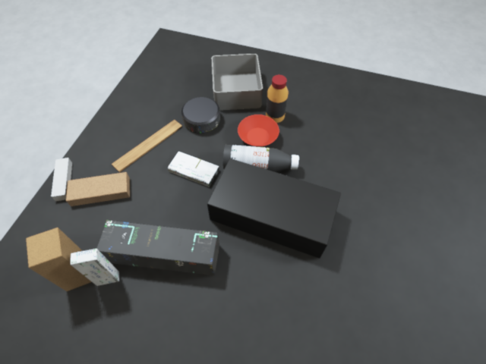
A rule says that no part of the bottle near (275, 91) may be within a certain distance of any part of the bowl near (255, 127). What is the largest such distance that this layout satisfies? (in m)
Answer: 0.014
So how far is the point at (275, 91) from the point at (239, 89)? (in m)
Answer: 0.150
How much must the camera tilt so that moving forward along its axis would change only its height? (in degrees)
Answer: 32
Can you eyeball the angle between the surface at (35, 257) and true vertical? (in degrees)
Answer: 90
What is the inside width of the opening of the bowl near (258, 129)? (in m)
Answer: 0.087
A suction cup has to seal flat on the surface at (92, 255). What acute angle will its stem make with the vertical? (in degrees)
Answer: 2
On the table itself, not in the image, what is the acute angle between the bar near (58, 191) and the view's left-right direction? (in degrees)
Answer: 79
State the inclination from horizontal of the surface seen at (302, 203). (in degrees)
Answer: 0
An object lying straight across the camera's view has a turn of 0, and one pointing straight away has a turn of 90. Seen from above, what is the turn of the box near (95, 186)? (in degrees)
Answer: 11
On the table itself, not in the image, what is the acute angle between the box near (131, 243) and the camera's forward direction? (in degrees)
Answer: 84
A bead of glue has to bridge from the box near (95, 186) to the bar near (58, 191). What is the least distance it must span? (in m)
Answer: 0.005
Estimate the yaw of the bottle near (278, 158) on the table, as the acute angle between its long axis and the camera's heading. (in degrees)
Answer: 85
